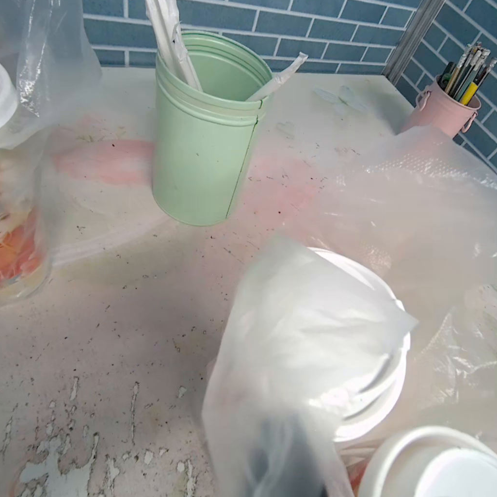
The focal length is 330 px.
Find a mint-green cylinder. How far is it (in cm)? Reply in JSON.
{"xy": [207, 124], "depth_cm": 29.0}
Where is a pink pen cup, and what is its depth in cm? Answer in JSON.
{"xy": [440, 112], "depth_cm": 58.2}
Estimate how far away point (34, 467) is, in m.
0.23
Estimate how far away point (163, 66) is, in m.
0.27
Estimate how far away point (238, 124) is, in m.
0.30
